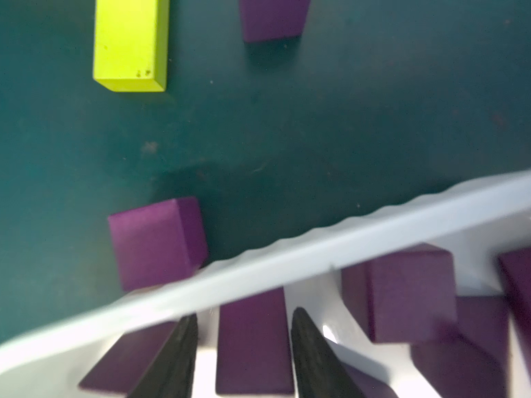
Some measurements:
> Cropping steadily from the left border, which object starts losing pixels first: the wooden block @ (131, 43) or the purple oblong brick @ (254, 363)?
the wooden block
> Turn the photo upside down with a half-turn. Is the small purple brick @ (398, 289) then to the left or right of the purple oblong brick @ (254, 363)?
left
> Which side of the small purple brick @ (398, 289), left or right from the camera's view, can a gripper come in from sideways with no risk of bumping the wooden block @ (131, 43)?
right
